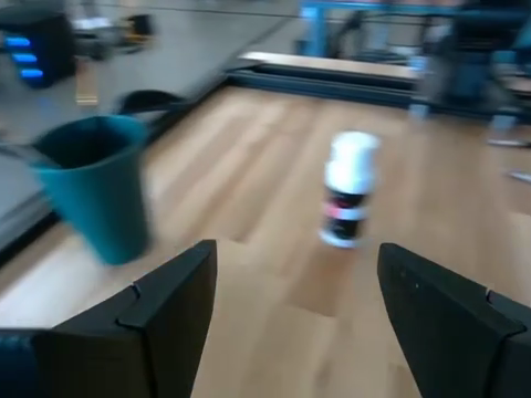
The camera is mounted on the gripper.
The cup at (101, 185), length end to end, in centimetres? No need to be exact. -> Roughly 11 cm
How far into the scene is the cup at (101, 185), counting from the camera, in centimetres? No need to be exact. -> Roughly 24 cm
